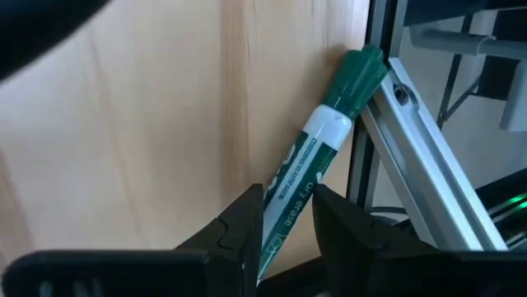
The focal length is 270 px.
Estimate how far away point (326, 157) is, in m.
0.102
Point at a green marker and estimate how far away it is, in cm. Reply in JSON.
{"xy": [317, 178], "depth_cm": 10.4}
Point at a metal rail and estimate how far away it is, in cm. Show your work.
Position in the image: (420, 178)
Edges: (394, 184), (451, 151)
Size in the image = √((451 - 394)² + (184 - 151)²) = 66 px
Actual size ≈ 2.6 cm
Distance from the camera = focal length × actual size / size in the image = 270 × 2.6 / 66 = 10.6 cm
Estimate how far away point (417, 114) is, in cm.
11.3
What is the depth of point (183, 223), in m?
0.107
